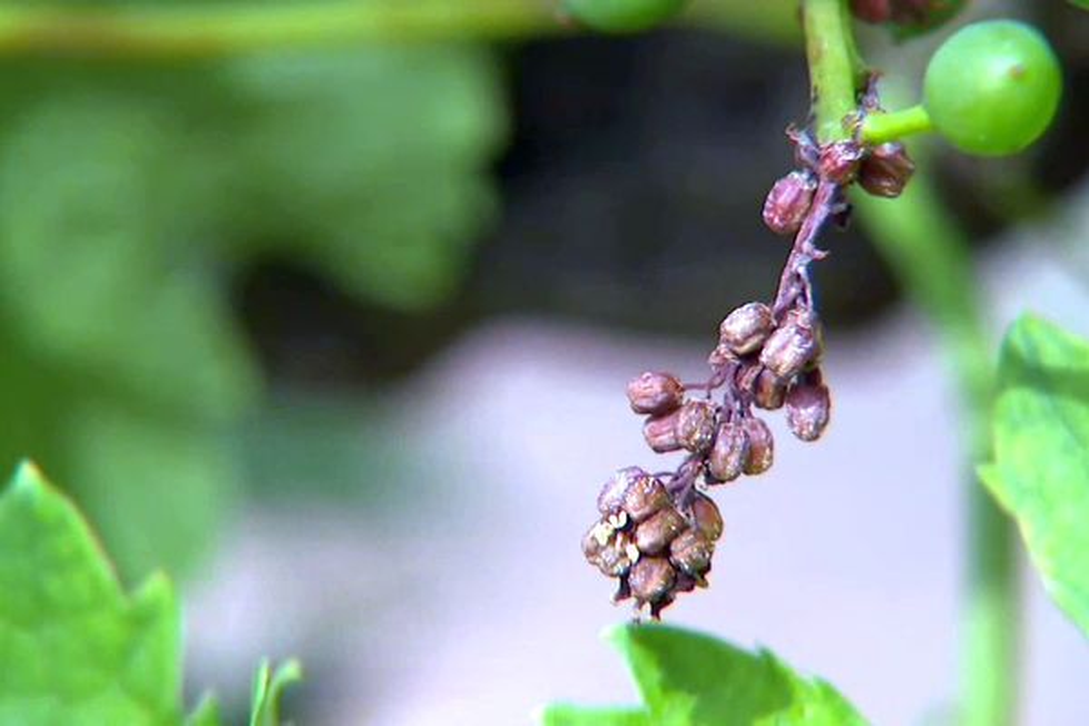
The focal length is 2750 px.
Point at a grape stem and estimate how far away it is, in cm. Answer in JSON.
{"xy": [895, 126], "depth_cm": 13.8}
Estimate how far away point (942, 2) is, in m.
0.153
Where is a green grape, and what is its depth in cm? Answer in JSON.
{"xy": [993, 88], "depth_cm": 13.8}
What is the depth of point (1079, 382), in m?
0.154
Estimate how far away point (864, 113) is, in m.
0.138
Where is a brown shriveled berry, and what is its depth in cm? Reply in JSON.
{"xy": [794, 345], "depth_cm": 13.7}
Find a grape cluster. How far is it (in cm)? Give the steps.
Pixel: (735, 389)
Edge pixels: (619, 599), (873, 98)
Size in pixels = sqrt((873 - 619)^2 + (599 - 98)^2) = 562 px
Physical size: about 2.8 cm
Depth = focal length * physical size / size in pixels = 2750 * 2.8 / 562 = 13.7 cm
